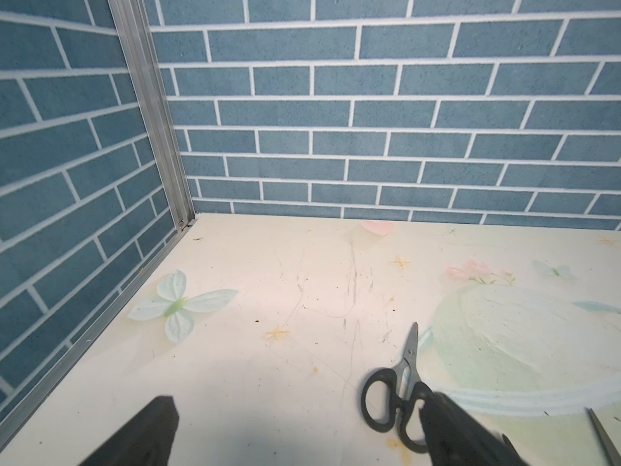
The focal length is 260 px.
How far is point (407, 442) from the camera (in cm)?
18.5
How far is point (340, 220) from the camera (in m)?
0.443
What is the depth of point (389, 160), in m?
0.425
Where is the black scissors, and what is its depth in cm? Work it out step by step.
Location: (388, 376)
Endpoints: (365, 383), (429, 388)
Size in pixels = √((429 − 365)² + (388 − 383)²) = 64 px
Real size ≈ 5.3 cm
Depth = focal length × real size ÷ size in pixels = 260 × 5.3 ÷ 64 = 21.5 cm
